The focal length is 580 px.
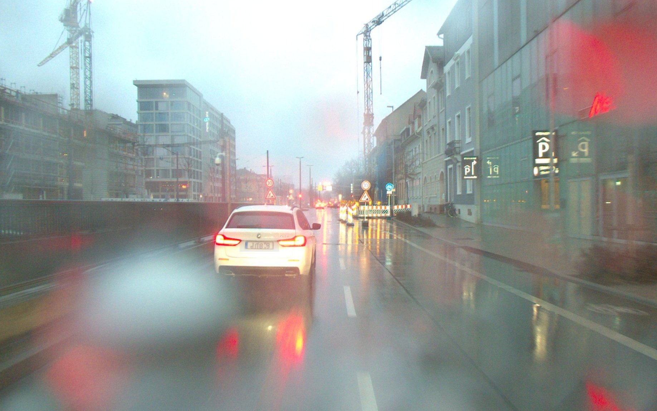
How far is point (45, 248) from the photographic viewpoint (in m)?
6.76

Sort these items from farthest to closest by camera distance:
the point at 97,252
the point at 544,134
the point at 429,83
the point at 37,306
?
the point at 429,83 > the point at 544,134 > the point at 97,252 > the point at 37,306

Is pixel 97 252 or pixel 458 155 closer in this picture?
pixel 97 252

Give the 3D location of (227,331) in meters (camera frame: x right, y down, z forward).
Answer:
(-1.64, 1.95, 9.42)

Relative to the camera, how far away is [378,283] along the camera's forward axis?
48.9 metres

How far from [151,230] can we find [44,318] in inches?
179

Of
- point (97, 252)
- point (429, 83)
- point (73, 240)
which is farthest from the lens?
point (429, 83)

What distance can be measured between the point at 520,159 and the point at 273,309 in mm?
24175

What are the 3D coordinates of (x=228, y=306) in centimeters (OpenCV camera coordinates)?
(-162, 156, 946)

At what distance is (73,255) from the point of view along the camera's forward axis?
7.45 m

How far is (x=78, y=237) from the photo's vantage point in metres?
7.63

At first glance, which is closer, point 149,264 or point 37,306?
point 37,306

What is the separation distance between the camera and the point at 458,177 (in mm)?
45382

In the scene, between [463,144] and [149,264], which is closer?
[149,264]

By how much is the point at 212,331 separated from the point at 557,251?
11.2 metres

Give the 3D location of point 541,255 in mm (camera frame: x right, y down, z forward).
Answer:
(6072, 1350, 16496)

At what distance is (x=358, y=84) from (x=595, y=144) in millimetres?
19688

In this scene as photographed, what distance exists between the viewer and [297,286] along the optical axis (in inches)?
376

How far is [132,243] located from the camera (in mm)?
9802

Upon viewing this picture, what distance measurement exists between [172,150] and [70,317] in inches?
2065

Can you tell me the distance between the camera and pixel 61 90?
22415 mm

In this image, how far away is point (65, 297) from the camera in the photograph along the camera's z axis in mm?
6767

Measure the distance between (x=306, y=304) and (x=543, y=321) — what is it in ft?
12.0
